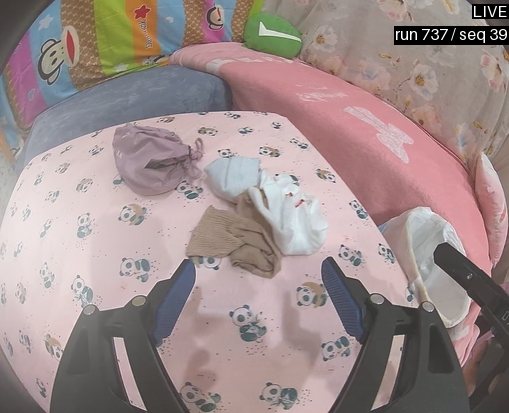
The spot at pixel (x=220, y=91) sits 57.4cm from the camera.
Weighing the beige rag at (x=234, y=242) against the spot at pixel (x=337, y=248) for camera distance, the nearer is the beige rag at (x=234, y=242).
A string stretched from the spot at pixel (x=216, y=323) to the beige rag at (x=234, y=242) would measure 7.9cm.
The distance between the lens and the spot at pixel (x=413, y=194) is 32.5cm.
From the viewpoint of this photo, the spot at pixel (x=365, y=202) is 41.6cm away.
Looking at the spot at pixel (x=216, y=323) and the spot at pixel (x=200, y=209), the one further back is the spot at pixel (x=200, y=209).
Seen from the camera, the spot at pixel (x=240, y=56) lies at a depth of 63.1cm.
